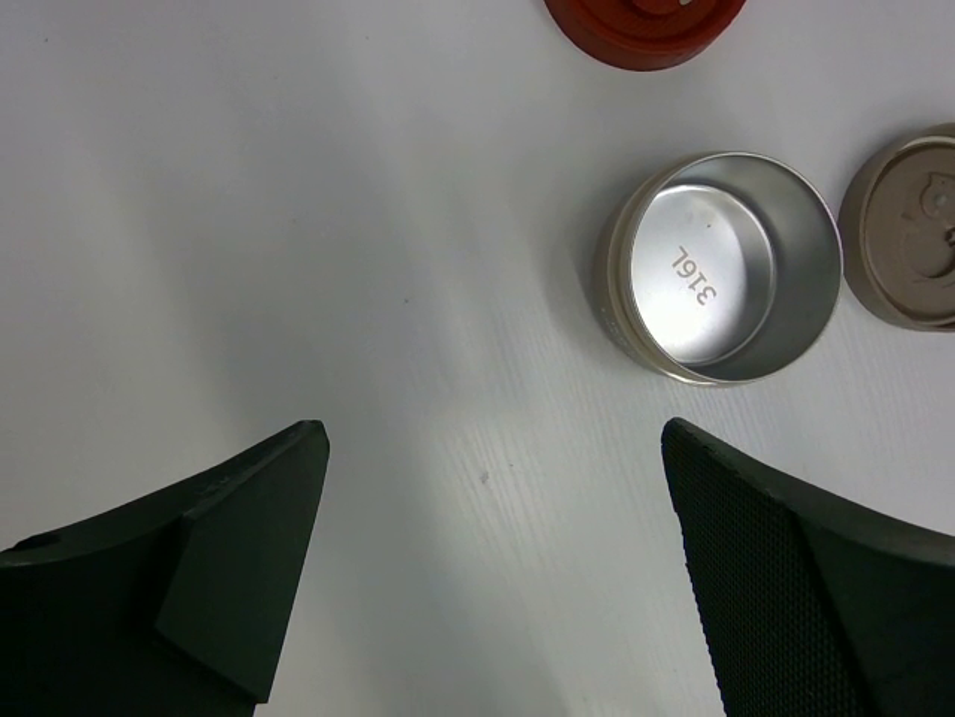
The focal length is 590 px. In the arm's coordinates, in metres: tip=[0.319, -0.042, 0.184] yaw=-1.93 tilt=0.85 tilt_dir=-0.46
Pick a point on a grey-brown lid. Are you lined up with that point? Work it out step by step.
Grey-brown lid: pixel (910, 232)
Spot straight below the gripper: (458, 387)
Offset right in the image ~ 0.260 m
Offset up in the image ~ 0.086 m
Image right, in the arm's axes = (cos(yaw), sin(yaw)) = (cos(-1.93), sin(-1.93)) = (-0.352, -0.936)
Image up, in the arm's axes = (-sin(yaw), cos(yaw)) = (0.936, -0.352)
Move = offset right * image right + offset up * image up = 0.260 * (-0.352, -0.936) + 0.086 * (0.936, -0.352) = (-0.011, -0.274) m
Goal = tip + move = (0.319, -0.042) + (-0.011, -0.274) = (0.308, -0.316) m
Length of the move = sqrt((-0.011)**2 + (-0.274)**2) = 0.274 m
Lined up (within 0.02 m)? 0.274 >= 0.02, so no
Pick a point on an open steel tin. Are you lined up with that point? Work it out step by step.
Open steel tin: pixel (724, 269)
Spot straight below the gripper: (458, 387)
Offset right in the image ~ 0.148 m
Offset up in the image ~ 0.064 m
Image right, in the arm's axes = (cos(yaw), sin(yaw)) = (cos(-1.93), sin(-1.93)) = (-0.352, -0.936)
Image up, in the arm's axes = (-sin(yaw), cos(yaw)) = (0.936, -0.352)
Move = offset right * image right + offset up * image up = 0.148 * (-0.352, -0.936) + 0.064 * (0.936, -0.352) = (0.008, -0.161) m
Goal = tip + move = (0.319, -0.042) + (0.008, -0.161) = (0.327, -0.203) m
Length of the move = sqrt(0.008**2 + (-0.161)**2) = 0.161 m
Lined up (within 0.02 m)? 0.161 >= 0.02, so no
